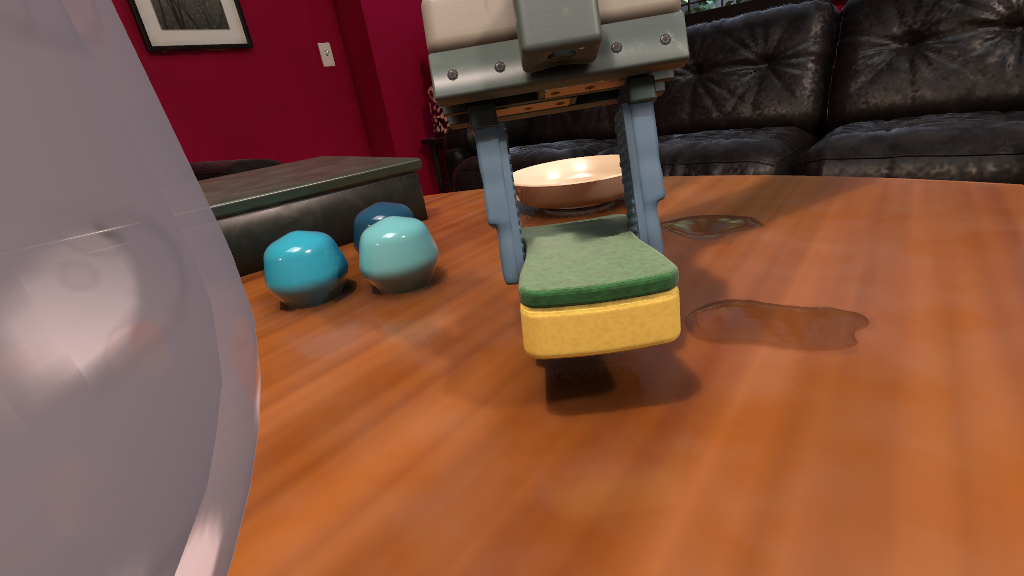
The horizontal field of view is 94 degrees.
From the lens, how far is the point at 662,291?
7.27 inches

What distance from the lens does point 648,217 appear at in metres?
0.22

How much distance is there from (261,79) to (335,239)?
239.6cm

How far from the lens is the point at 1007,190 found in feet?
1.31

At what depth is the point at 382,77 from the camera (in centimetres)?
270.6

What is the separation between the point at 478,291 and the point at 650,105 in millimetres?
193

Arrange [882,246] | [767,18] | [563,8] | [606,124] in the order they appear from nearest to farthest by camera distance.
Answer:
[563,8]
[882,246]
[767,18]
[606,124]

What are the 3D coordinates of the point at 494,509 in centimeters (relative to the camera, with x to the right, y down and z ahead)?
(-0.6, 8.0, 17.1)

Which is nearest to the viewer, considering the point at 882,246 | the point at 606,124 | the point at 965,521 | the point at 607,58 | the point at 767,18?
the point at 965,521

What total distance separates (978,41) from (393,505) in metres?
1.99

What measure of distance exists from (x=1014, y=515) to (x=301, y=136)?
2.96 meters

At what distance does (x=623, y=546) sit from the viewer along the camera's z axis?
151mm

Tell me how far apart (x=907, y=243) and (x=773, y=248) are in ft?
0.27

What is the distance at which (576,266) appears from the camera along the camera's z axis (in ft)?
0.67

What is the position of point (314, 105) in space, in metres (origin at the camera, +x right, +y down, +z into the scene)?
(-1.106, -1.022, 2.668)

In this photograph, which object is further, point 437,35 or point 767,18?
point 767,18

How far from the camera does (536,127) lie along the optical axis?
2.33 meters

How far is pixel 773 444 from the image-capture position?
18.0 centimetres

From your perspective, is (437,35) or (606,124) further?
(606,124)

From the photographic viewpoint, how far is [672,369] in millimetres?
234

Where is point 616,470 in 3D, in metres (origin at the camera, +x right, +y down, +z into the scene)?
(0.039, 0.069, 0.180)

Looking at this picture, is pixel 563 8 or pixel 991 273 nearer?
pixel 563 8

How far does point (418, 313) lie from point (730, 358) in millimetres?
206
